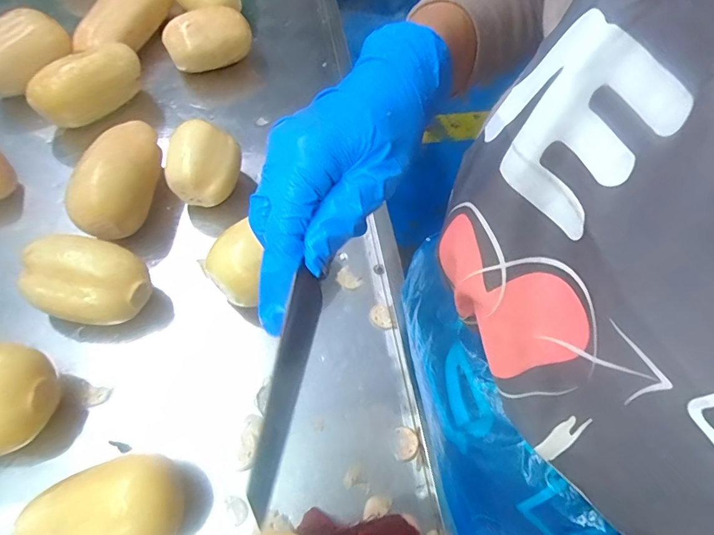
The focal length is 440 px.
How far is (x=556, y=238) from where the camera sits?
0.188 m

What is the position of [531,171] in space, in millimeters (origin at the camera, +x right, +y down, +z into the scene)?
(73, -40, 185)

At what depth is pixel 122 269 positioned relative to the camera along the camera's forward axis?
387 mm

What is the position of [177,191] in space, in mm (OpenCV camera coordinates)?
(-184, -79, 454)

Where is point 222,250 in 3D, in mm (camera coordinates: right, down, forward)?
(-120, -15, 394)

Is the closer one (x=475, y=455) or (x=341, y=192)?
(x=341, y=192)

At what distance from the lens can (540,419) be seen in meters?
0.214

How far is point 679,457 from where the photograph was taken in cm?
15.5

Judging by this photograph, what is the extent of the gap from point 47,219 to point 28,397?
8.57 inches

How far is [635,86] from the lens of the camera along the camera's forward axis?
0.518 ft

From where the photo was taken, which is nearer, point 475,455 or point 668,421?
point 668,421

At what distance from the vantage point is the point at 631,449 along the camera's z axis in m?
0.171

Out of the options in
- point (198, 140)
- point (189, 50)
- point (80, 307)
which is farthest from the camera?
point (189, 50)

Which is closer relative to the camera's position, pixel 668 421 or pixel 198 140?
pixel 668 421

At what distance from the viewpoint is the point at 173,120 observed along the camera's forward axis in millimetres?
551

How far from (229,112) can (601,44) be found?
0.494 meters

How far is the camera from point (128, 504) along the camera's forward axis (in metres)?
0.294

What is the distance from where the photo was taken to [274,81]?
61.1cm

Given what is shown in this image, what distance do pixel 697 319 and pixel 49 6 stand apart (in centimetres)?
87.0

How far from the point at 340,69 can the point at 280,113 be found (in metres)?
0.111

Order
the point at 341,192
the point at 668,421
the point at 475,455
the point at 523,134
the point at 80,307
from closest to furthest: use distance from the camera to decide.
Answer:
the point at 668,421
the point at 523,134
the point at 341,192
the point at 475,455
the point at 80,307

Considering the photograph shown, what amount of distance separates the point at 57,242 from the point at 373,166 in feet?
1.033

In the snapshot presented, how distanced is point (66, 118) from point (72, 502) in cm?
41.0
